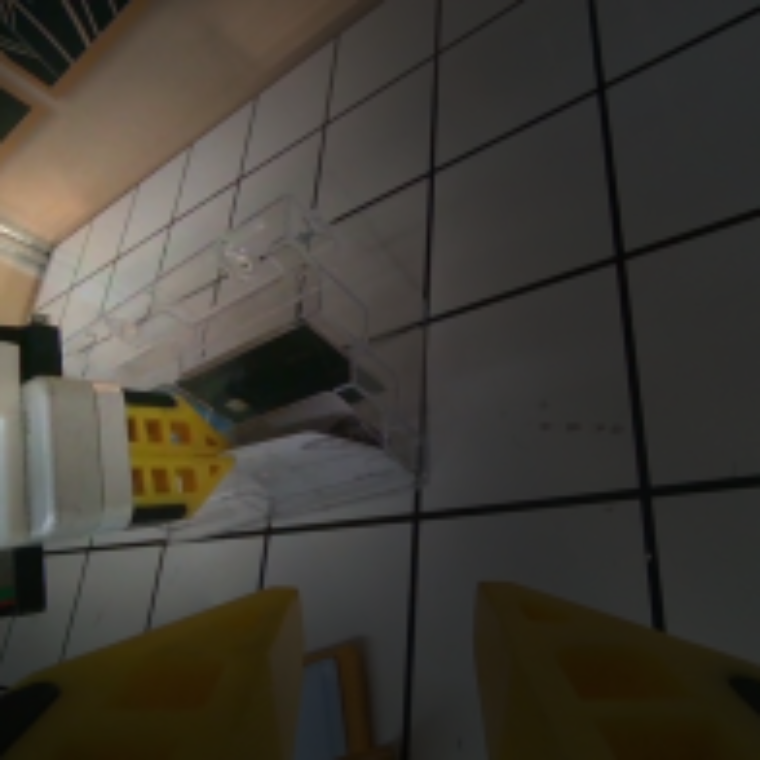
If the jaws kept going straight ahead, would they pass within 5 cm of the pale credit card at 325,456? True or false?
false
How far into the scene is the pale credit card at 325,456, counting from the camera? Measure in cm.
29.3 cm from the camera.
